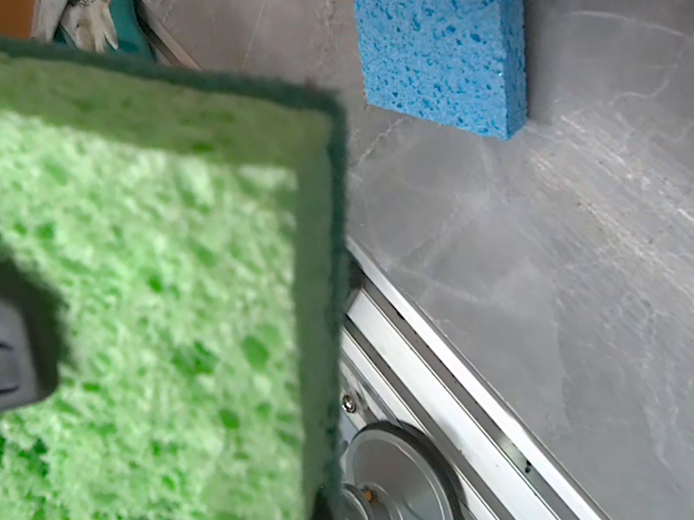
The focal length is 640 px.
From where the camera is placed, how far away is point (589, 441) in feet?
0.97

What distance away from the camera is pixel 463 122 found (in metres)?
0.27

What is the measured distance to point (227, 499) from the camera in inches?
3.39

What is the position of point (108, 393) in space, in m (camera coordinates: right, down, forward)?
(-0.031, 0.016, 0.083)

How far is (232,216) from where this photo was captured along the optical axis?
64 mm

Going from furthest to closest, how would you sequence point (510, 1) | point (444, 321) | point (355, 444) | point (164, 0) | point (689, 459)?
point (164, 0) → point (355, 444) → point (444, 321) → point (689, 459) → point (510, 1)

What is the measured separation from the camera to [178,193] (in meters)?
0.06

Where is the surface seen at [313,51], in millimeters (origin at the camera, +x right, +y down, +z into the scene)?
(-20, -108, 340)

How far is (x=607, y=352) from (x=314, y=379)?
230mm

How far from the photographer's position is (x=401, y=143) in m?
0.32

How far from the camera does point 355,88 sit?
1.076ft

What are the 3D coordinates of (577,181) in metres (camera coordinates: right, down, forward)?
(0.091, -0.031, 0.265)

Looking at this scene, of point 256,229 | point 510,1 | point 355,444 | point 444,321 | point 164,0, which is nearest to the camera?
point 256,229

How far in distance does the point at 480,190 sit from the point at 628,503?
133 millimetres

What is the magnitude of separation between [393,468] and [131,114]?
0.32 meters

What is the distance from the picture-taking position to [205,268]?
2.70 inches

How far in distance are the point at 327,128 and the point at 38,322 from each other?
43 mm

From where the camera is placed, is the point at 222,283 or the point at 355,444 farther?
the point at 355,444

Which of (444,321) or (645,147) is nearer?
(645,147)

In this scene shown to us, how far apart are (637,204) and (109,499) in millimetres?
219

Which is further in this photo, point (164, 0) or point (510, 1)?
point (164, 0)

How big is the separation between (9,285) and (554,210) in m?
0.24

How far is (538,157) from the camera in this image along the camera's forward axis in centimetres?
27.3
